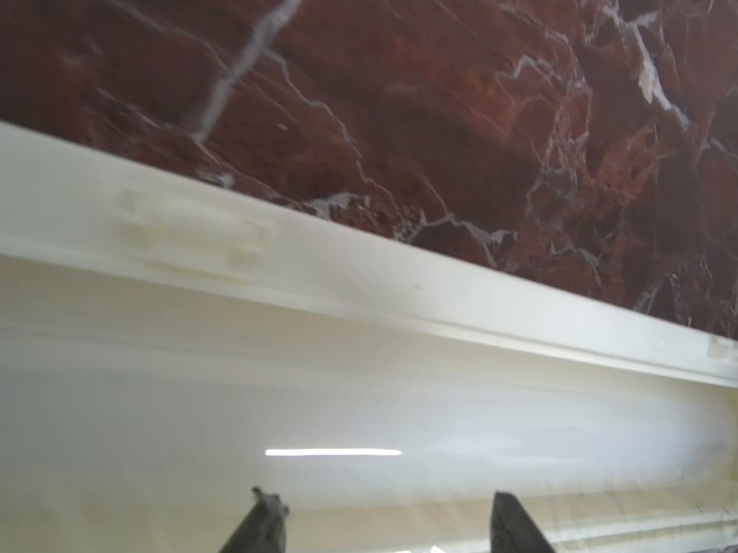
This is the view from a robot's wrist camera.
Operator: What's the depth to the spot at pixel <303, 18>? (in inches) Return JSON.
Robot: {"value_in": 6.7}
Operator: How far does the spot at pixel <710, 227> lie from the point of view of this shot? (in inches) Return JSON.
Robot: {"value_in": 12.4}
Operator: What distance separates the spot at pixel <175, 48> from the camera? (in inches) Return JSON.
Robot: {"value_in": 5.9}
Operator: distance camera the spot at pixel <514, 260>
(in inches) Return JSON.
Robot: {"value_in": 9.0}
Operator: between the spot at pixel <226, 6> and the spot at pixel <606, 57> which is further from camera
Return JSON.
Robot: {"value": "spot at pixel <606, 57>"}
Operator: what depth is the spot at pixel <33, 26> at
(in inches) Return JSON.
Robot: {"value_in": 5.3}
